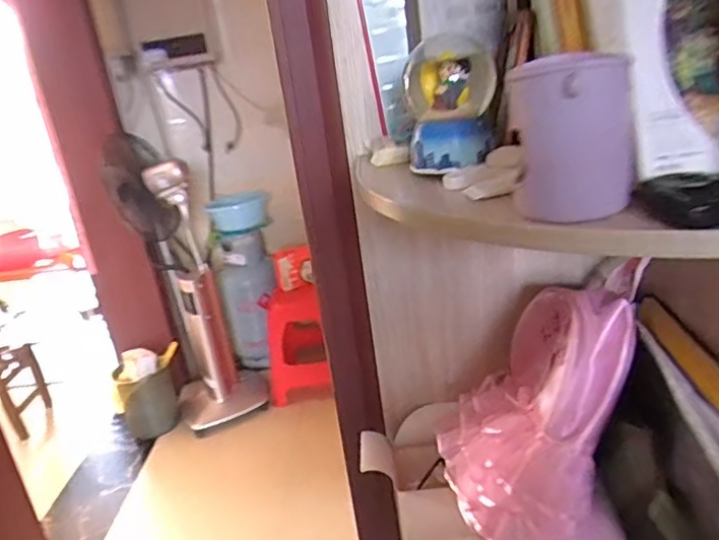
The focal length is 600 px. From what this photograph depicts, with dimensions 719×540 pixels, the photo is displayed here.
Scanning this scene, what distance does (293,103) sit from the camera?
2.678 ft

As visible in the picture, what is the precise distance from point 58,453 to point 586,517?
2.339 m

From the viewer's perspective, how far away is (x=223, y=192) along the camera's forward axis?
2654mm

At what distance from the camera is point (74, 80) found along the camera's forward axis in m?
2.115

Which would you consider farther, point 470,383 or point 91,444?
point 91,444

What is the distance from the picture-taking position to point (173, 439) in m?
2.373

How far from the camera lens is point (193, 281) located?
227.4 cm

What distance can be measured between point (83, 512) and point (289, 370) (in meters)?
0.892

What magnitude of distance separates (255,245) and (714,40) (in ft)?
7.352

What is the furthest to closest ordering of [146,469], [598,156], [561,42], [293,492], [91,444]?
1. [91,444]
2. [146,469]
3. [293,492]
4. [561,42]
5. [598,156]

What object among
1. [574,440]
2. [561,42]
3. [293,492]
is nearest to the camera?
[561,42]

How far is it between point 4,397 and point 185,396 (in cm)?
69.2

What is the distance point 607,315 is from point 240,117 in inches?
80.35

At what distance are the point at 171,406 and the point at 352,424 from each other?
1.634 m

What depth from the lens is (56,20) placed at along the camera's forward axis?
2.015 meters

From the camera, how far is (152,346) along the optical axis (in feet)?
8.215

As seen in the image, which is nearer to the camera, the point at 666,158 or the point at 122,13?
the point at 666,158

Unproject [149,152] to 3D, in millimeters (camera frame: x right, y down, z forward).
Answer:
(-815, -456, 2335)

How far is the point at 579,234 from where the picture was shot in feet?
1.414

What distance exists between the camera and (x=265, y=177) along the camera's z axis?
2.569 metres

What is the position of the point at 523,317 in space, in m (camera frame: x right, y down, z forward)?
(0.227, 0.065, 0.831)

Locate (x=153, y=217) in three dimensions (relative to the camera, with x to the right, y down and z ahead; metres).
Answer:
(-0.793, -0.202, 2.319)

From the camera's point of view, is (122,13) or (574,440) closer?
(574,440)
